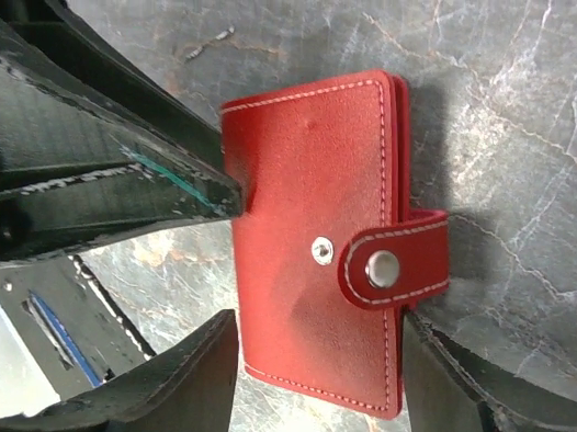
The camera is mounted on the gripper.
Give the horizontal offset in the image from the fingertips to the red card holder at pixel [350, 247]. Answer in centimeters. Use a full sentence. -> The lateral move that lines the hand up with the red card holder is 0.9 cm to the right.
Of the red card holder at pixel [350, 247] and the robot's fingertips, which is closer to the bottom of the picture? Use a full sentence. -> The robot's fingertips are nearer the bottom of the picture than the red card holder at pixel [350, 247].
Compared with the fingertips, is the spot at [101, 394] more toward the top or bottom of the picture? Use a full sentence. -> The spot at [101, 394] is closer to the bottom edge than the fingertips.
